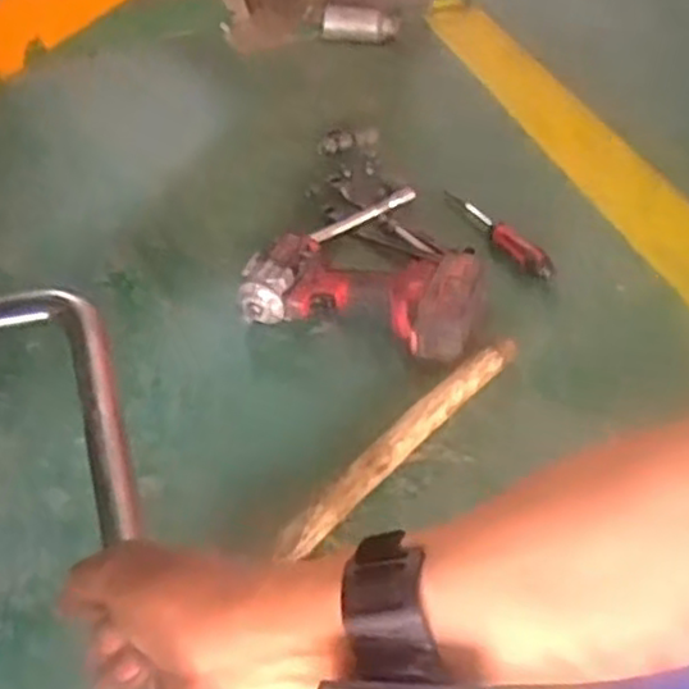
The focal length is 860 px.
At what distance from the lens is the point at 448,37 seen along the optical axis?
1.45m

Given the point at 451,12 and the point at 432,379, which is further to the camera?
the point at 451,12

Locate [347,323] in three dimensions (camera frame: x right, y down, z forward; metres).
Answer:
(0.005, -0.027, 0.992)

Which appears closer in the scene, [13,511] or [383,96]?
[13,511]

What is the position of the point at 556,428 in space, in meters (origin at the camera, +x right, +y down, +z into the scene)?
(0.216, 0.083, 0.876)

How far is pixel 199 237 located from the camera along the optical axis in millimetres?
1131

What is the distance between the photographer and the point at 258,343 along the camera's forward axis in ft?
3.23

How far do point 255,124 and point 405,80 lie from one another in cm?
29.7

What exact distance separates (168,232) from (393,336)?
349 mm

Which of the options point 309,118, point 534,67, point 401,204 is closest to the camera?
point 401,204

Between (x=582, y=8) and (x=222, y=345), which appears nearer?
(x=222, y=345)

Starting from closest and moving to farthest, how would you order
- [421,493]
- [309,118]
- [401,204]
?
[421,493], [401,204], [309,118]

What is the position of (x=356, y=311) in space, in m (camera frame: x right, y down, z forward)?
(0.015, -0.040, 0.989)

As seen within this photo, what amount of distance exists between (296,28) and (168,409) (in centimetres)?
86.4

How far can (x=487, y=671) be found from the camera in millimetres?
366

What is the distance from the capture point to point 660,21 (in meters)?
1.52

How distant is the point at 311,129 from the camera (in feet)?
4.14

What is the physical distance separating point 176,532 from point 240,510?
63 millimetres

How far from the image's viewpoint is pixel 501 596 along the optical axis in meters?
0.35

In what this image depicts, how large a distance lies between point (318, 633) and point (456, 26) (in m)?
1.29

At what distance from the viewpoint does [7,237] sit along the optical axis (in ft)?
3.71

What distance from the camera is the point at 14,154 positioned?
133.7cm
